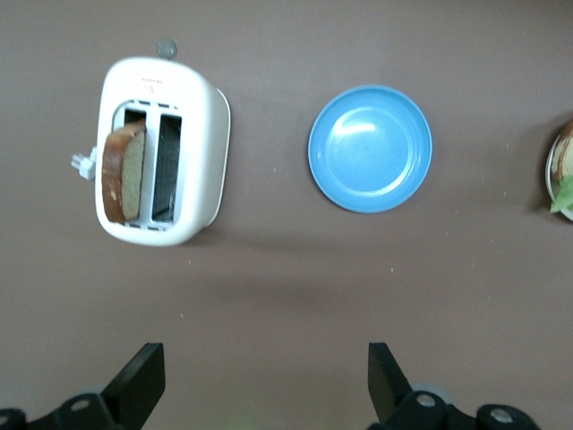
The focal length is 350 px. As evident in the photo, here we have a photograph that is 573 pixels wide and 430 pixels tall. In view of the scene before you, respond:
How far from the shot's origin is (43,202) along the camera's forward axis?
56.8 centimetres

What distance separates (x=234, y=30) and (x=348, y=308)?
50.0cm

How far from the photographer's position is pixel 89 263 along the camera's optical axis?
59.0 centimetres

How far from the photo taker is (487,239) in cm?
61.1

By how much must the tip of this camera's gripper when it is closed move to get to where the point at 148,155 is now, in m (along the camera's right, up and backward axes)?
(-0.157, 0.137, -0.245)

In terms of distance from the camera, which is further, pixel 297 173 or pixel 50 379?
pixel 50 379

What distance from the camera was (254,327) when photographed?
622 mm

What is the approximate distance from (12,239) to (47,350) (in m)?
0.21

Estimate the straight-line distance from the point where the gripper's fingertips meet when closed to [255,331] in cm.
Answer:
48.2

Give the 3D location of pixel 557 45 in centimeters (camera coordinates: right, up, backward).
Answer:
(43.3, 28.1, -55.9)

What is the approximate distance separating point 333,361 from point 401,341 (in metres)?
0.13

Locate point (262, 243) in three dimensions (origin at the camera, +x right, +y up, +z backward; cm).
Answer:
(-4.6, -4.1, -59.5)

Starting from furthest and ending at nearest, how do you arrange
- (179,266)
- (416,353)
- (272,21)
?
(416,353), (179,266), (272,21)

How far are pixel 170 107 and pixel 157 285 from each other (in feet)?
1.08

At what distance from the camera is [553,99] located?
574mm

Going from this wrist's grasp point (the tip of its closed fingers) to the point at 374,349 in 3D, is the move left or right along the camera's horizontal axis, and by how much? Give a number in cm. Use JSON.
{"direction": "right", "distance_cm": 4.7}

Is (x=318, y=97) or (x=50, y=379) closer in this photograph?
(x=318, y=97)

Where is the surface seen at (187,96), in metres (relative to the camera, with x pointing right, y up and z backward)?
(-0.117, 0.141, -0.396)

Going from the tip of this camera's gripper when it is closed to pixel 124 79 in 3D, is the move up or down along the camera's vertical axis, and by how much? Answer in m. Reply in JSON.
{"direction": "up", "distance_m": 0.220}

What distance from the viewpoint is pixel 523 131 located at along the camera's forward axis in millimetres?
581

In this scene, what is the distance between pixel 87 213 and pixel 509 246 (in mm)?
734

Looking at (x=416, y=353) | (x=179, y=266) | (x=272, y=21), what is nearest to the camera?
(x=272, y=21)

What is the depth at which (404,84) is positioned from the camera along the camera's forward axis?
55.9cm

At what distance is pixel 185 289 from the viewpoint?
0.60 metres

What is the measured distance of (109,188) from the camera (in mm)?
346

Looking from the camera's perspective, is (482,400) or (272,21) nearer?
(272,21)

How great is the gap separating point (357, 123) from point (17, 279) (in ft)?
2.08
